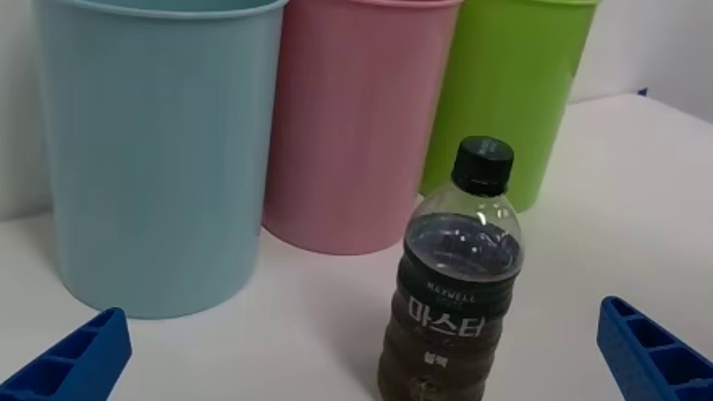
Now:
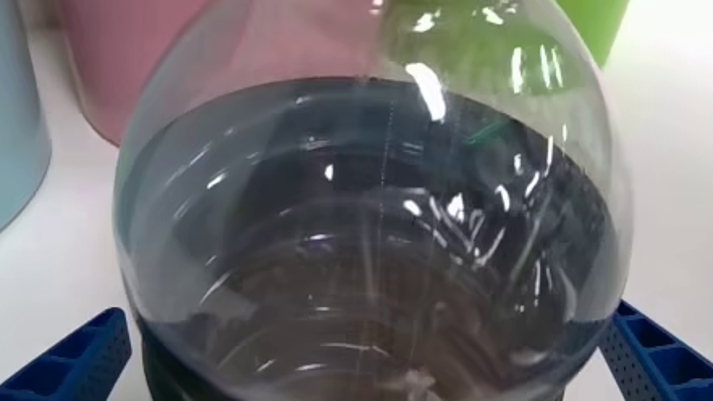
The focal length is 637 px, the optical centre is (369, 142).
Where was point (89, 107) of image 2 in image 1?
[272, 221]
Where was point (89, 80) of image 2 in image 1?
[278, 207]
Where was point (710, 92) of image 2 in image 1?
[593, 218]
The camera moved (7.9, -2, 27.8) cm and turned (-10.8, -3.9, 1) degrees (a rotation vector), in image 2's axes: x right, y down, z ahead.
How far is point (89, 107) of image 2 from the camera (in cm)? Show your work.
In image 1: (272, 221)
Lens distortion: small
With the camera's turn undone = (272, 221) rotated by (10.8, 3.9, -1) degrees = (317, 102)
Disparity in x = 317 - 89 = 228 px
Pixels from centre = 317 - 369 = -52 px
Depth = (focal length · move right - pixels from centre · move ahead) / disparity = (637 · 7.9 - (-52) · 27.8) / 228 = (5032.3 - (-1445.6)) / 228 = 6477.9 / 228 = 28.4 cm
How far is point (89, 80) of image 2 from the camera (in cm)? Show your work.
In image 1: (278, 207)
Lens distortion: small
With the camera's turn undone = (278, 207) rotated by (10.8, 3.9, -1) degrees = (322, 88)
Disparity in x = 322 - 89 = 233 px
Pixels from centre = 322 - 369 = -47 px
Depth = (focal length · move right - pixels from centre · move ahead) / disparity = (637 · 7.9 - (-47) · 27.8) / 233 = (5032.3 - (-1306.6)) / 233 = 6338.9 / 233 = 27.2 cm
